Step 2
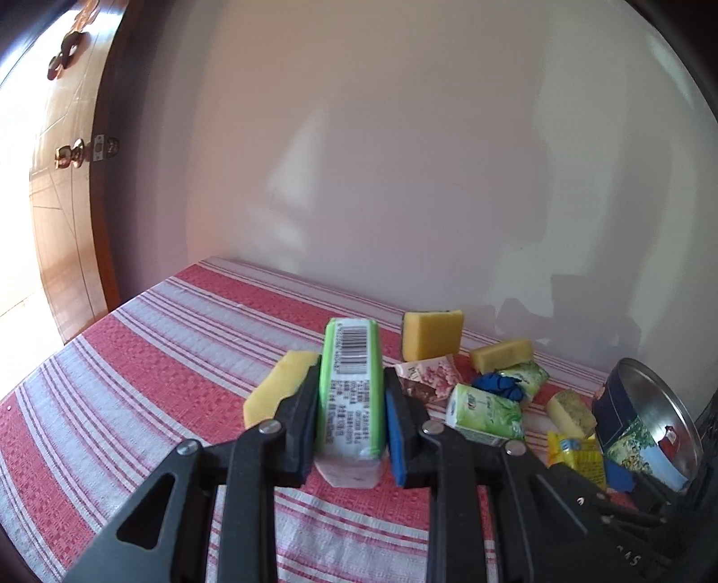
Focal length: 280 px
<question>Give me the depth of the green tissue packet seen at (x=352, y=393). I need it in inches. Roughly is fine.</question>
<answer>4 in</answer>
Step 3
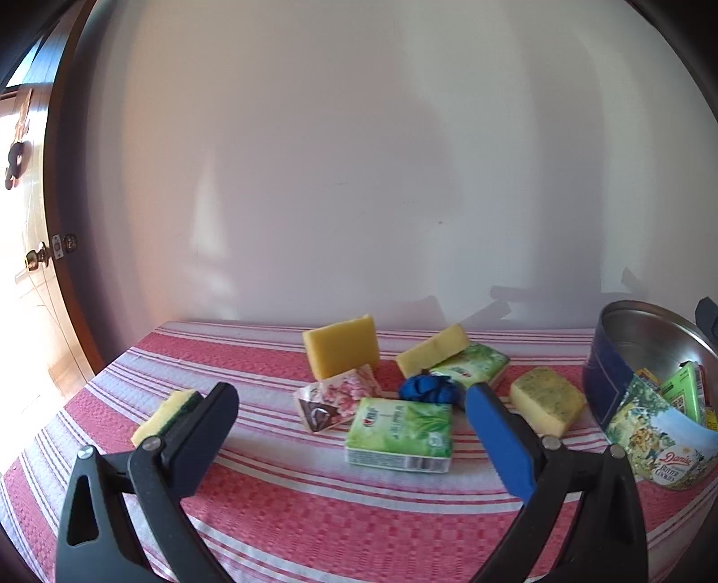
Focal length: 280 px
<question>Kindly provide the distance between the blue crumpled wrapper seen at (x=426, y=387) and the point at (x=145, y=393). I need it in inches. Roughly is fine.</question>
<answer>12 in</answer>
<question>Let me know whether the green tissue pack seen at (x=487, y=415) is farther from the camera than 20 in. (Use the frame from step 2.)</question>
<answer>No</answer>
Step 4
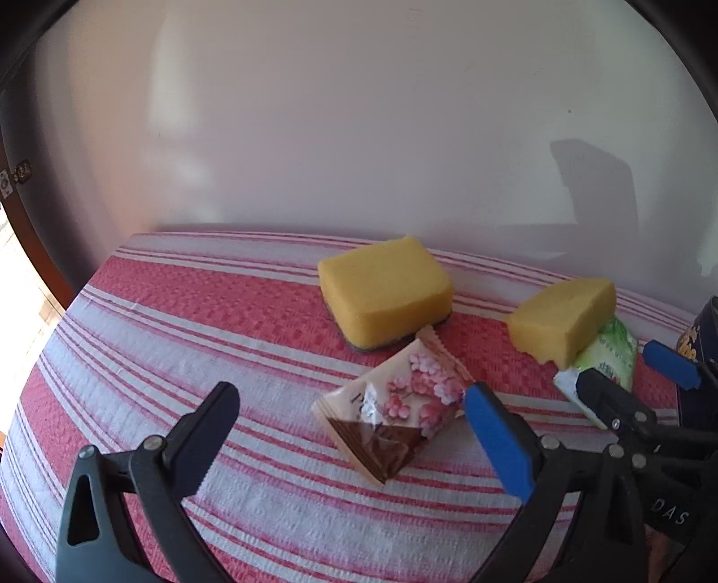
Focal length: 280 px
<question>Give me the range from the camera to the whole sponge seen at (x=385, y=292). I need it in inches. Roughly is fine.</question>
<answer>5 in</answer>
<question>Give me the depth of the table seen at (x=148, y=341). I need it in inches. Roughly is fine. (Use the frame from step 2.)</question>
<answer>9 in</answer>
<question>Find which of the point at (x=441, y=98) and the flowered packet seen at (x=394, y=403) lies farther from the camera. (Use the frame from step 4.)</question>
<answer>The point at (x=441, y=98)</answer>
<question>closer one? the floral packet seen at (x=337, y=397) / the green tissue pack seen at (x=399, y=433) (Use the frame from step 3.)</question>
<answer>The green tissue pack</answer>
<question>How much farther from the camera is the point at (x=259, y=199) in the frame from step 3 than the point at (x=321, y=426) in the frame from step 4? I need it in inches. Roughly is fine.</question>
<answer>9 in</answer>
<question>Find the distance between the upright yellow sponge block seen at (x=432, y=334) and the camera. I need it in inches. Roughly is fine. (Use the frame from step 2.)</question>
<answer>10 in</answer>
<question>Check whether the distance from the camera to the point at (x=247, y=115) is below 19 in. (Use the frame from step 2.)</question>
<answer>Yes</answer>
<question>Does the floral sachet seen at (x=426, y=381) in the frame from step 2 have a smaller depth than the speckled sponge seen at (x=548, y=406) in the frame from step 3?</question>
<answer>No</answer>
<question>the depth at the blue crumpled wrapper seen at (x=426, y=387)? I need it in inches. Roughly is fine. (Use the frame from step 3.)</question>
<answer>8 in</answer>
